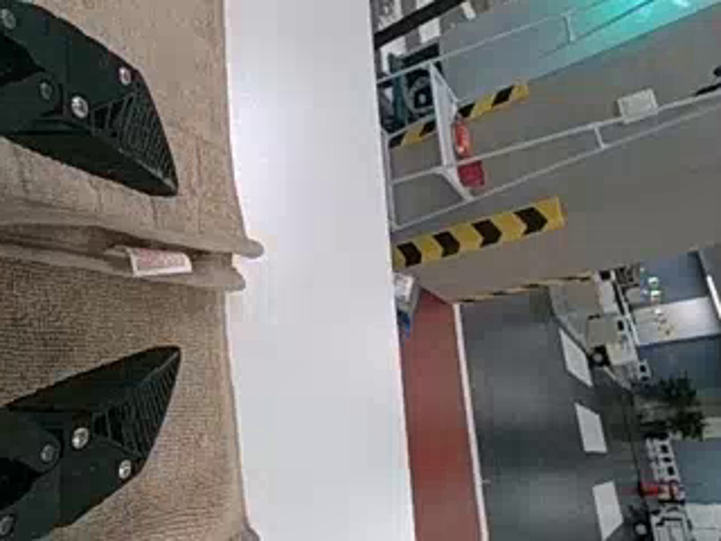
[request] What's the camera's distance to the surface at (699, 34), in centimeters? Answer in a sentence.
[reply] Along the camera's viewing axis, the surface at (699, 34) is 188 centimetres out.
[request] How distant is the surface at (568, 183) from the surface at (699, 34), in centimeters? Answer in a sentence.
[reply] From the surface at (699, 34) to the surface at (568, 183) it is 73 centimetres.
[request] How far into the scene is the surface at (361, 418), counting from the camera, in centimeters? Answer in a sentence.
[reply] Along the camera's viewing axis, the surface at (361, 418) is 36 centimetres out.
